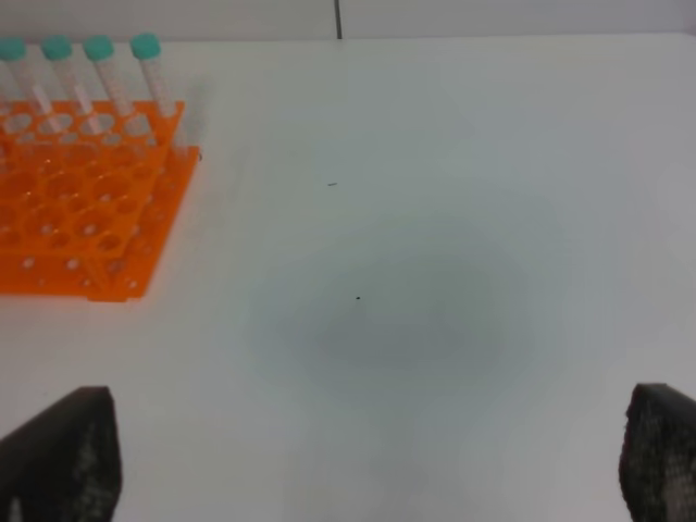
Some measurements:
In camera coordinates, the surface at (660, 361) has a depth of 42.9 cm.
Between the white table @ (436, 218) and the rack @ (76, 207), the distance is 27.5 cm.
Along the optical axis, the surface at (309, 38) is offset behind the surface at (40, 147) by 21.1 cm.
